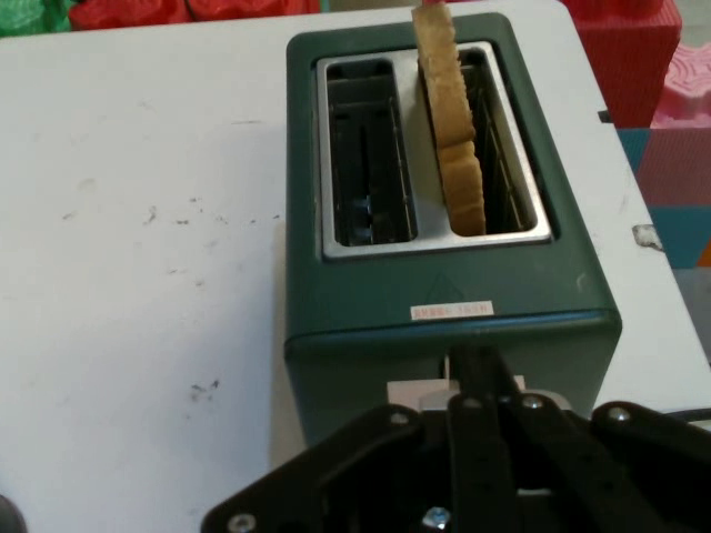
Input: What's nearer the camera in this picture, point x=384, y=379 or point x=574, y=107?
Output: Point x=384, y=379
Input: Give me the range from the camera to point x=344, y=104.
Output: 0.343 m
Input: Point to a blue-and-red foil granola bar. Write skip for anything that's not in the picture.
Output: skip
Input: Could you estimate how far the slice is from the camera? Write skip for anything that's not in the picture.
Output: 0.260 m
